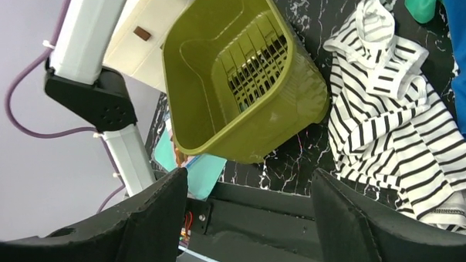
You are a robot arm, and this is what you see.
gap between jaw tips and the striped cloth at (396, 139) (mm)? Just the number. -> 354
